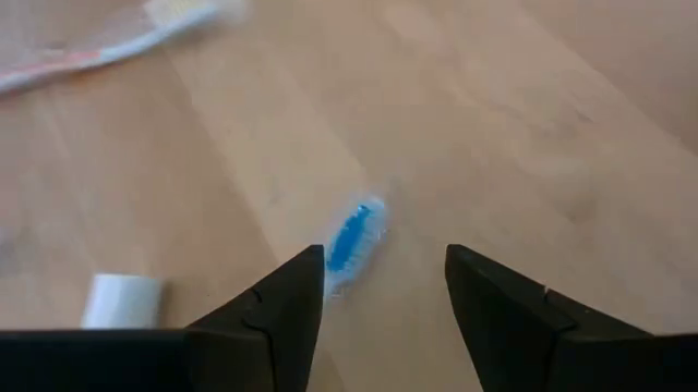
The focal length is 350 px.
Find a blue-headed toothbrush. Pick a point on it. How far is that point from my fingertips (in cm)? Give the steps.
Where the fingertips would meet: pixel (385, 258), depth: about 10.9 cm
Blue-headed toothbrush: pixel (349, 237), depth: about 12.6 cm
Ahead = object depth - fingertip depth = 12.6 - 10.9 = 1.7 cm
Right of the fingertips: about -1.1 cm
Down from the fingertips: about -0.4 cm
Total distance = sqrt(ahead^2 + right^2 + down^2) = sqrt(1.7^2 + (-1.1)^2 + (-0.4)^2) = 2.1 cm
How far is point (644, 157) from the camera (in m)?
0.118
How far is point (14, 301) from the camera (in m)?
0.150
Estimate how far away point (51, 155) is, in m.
0.171
